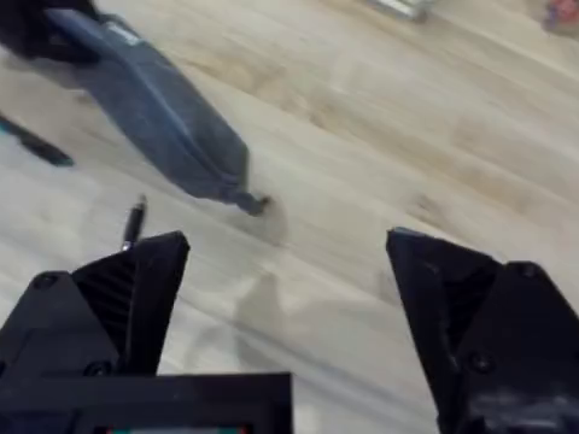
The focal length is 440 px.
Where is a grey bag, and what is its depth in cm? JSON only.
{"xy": [161, 112], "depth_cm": 37.3}
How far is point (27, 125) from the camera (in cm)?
45.9
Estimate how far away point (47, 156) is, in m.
0.45
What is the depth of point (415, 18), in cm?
49.6
